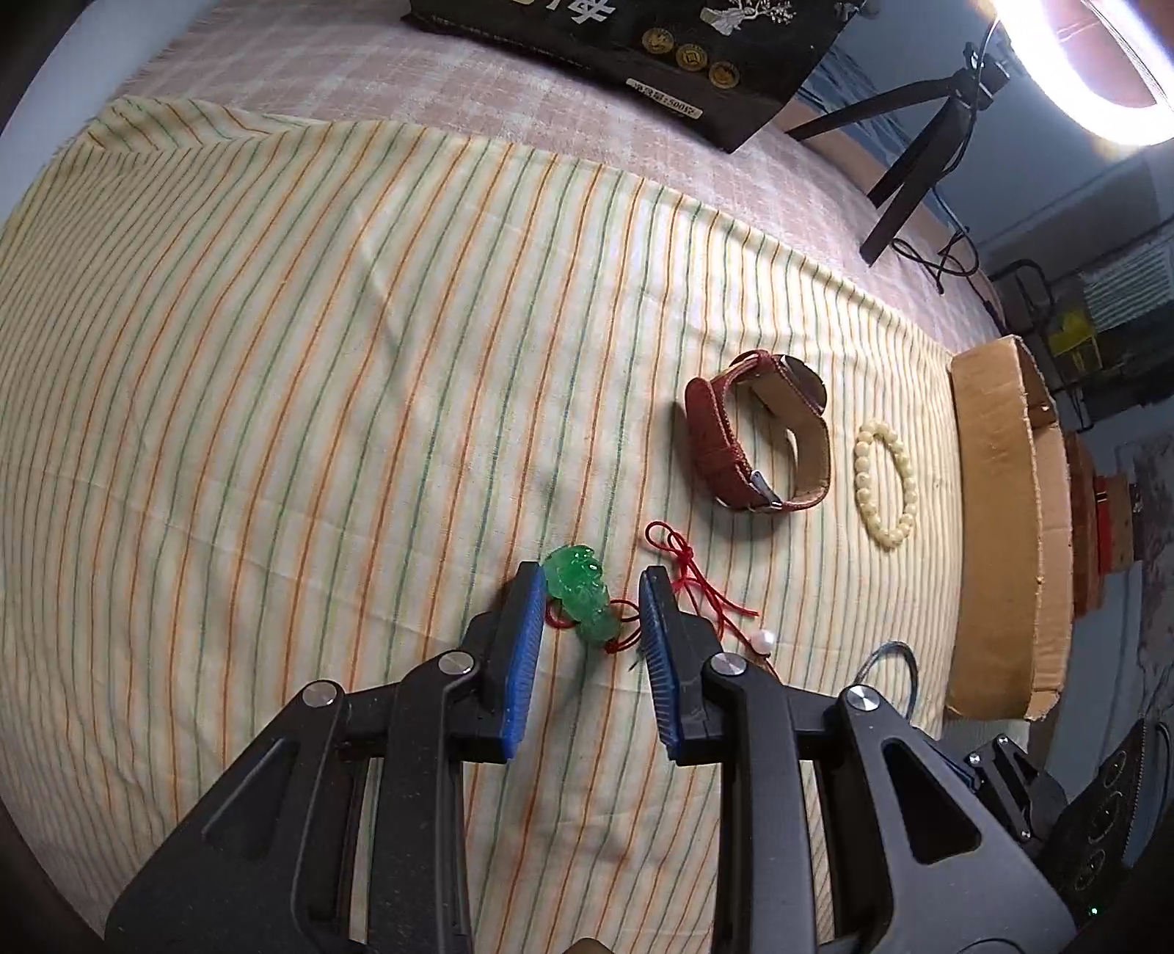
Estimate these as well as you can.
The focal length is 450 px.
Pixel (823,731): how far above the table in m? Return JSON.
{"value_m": 0.071}

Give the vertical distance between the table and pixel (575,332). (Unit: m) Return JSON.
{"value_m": 0.000}

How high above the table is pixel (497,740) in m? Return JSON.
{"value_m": 0.049}

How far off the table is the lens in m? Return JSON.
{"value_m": 0.122}

